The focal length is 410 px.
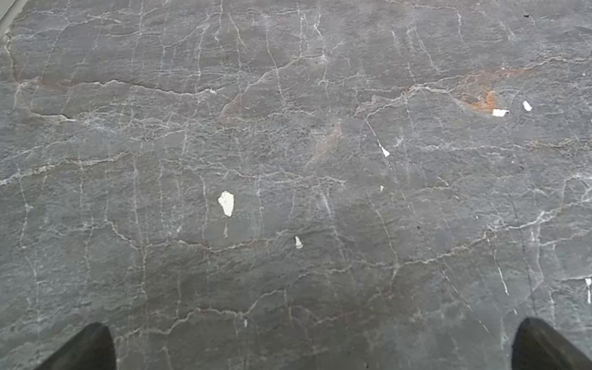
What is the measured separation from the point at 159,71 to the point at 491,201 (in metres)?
0.174

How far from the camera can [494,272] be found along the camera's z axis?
6.25 inches

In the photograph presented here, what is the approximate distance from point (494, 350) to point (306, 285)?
69mm

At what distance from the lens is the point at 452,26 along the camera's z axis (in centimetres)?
21.8

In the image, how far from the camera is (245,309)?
0.524ft

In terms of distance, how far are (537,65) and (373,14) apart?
9.1cm

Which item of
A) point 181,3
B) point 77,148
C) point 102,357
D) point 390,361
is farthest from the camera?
point 181,3

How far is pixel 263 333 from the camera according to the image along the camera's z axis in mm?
156

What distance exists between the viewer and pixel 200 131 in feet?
0.644

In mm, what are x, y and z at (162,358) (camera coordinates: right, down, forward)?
(-46, 55, 154)

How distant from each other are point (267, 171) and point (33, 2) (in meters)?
0.198

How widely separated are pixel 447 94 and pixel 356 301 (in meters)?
0.105

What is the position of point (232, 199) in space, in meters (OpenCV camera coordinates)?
(-0.027, 0.005, 0.179)

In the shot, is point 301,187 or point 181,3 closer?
point 301,187

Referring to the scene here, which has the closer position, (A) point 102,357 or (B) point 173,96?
(A) point 102,357

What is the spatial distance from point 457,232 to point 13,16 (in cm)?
28.0

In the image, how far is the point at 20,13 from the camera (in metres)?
0.250

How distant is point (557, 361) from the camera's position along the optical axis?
0.271 ft

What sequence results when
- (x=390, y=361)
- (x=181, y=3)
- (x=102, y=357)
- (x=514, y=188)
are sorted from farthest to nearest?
(x=181, y=3) > (x=514, y=188) > (x=390, y=361) > (x=102, y=357)

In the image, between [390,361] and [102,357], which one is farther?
[390,361]

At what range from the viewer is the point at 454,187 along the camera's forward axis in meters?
0.175

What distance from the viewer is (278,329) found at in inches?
6.13

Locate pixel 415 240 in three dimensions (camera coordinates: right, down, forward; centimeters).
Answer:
(4.8, 2.0, 16.6)
